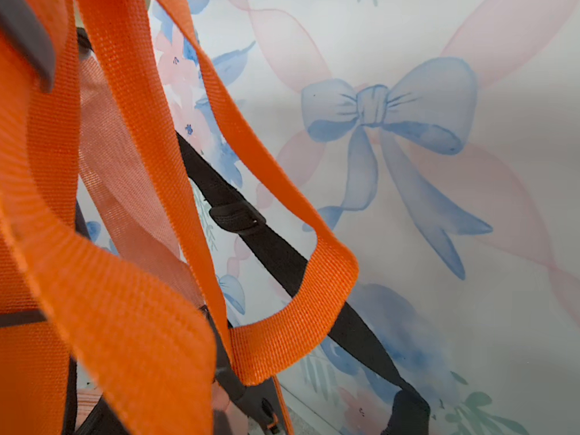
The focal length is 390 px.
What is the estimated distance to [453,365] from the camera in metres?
0.37

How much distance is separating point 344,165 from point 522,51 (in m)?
0.15

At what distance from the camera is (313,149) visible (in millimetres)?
379

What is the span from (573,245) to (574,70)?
97 mm

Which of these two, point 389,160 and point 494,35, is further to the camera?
point 389,160

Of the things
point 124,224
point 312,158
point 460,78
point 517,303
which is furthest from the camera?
point 312,158

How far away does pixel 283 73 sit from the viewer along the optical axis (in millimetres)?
368

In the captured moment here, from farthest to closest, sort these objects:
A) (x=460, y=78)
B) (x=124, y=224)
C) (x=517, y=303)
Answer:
(x=517, y=303), (x=460, y=78), (x=124, y=224)

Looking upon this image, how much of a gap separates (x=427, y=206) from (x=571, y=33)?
13.0 centimetres

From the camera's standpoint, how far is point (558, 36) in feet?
0.79

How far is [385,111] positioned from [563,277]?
153mm

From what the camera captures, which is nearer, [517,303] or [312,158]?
[517,303]

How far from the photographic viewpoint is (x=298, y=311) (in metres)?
0.17

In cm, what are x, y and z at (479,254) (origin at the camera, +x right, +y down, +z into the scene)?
(13.2, 2.5, 31.6)

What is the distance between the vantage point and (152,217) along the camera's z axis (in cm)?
24.8

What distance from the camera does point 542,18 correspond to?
24.2 cm

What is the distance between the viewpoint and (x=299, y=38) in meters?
0.34

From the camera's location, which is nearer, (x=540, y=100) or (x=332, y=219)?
(x=540, y=100)

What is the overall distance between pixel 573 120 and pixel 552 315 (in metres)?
0.12

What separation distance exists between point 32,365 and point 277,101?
1.019ft

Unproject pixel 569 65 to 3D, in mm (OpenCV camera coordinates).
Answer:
(145, -77, 243)

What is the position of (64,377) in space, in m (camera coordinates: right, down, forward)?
(-0.090, 0.060, 0.140)

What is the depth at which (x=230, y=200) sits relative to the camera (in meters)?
0.20
